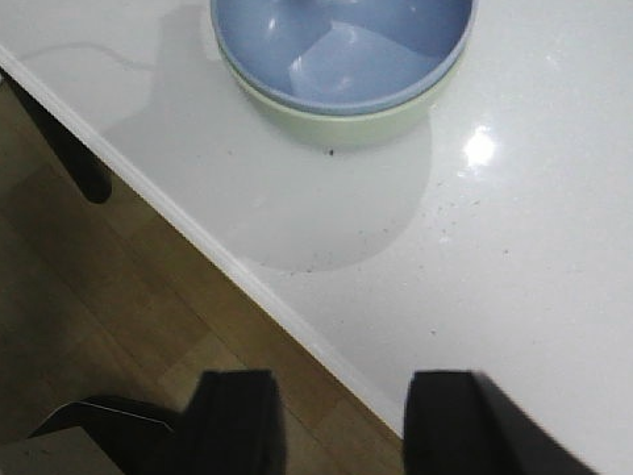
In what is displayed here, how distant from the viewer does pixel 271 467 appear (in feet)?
0.31

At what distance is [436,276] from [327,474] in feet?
2.57

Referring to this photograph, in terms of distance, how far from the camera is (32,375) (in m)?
1.13

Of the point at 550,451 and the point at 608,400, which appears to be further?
the point at 608,400

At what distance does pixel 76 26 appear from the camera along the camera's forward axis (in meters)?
0.42

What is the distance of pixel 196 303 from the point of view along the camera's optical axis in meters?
1.16

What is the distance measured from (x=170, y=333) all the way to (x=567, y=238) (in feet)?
2.97

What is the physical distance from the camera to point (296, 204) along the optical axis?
1.188ft

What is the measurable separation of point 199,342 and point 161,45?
2.594 feet

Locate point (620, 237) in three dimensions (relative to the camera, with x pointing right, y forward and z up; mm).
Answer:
(162, 345, 0)

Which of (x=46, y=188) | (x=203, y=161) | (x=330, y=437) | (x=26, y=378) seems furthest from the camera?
(x=46, y=188)

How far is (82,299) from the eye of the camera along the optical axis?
1.18 metres

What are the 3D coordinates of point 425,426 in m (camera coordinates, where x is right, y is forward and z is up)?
(0.016, 0.093, -0.027)

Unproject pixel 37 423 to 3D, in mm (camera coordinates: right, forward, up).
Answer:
(-465, 1095, -309)

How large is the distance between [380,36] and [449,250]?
0.14 meters

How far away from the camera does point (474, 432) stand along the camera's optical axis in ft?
0.30

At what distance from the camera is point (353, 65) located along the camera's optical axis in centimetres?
39.2

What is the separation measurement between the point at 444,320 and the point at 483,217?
2.49 inches

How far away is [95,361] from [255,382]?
1113 mm

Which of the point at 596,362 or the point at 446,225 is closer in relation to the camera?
the point at 596,362

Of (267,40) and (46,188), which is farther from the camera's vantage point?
(46,188)

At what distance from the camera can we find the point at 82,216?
1.25 meters

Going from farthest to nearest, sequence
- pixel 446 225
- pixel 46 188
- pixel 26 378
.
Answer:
pixel 46 188, pixel 26 378, pixel 446 225
